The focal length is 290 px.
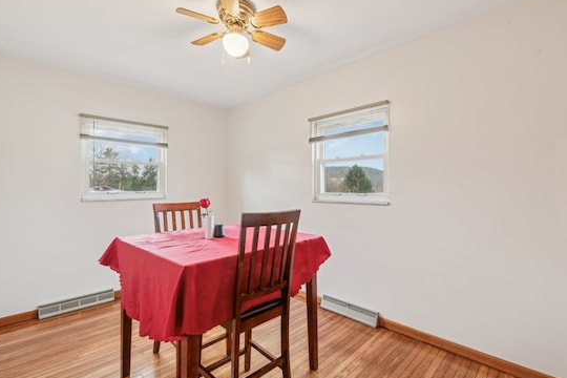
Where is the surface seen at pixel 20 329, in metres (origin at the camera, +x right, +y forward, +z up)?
(-2.29, 2.54, -1.22)

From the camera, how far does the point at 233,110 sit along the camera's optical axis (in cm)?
430

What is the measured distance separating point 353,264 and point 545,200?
61.7 inches

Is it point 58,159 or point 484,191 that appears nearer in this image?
point 484,191

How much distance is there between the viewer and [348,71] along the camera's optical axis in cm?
285

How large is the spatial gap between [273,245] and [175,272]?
587 millimetres

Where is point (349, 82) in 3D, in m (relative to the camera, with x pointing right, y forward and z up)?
(0.66, 2.85, 1.08)

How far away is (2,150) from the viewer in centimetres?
257

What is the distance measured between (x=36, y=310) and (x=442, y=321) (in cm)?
360

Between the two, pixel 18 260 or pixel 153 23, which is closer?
pixel 153 23

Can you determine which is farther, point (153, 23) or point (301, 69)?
point (301, 69)

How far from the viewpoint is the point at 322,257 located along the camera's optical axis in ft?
6.86

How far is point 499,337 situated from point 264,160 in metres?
2.89

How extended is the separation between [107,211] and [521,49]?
396 cm

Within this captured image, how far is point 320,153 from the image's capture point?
322 centimetres

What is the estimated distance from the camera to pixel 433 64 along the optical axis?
228cm

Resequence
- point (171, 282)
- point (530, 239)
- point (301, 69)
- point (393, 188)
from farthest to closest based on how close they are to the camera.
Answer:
point (301, 69), point (393, 188), point (530, 239), point (171, 282)

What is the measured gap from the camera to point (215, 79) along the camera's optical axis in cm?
322

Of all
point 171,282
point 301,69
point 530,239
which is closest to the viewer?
point 171,282

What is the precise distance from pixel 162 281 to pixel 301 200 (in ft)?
6.94

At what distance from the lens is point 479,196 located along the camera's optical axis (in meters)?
2.07

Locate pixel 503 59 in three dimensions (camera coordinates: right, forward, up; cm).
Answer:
(153, 195, 91)

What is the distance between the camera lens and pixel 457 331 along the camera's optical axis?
2179 mm
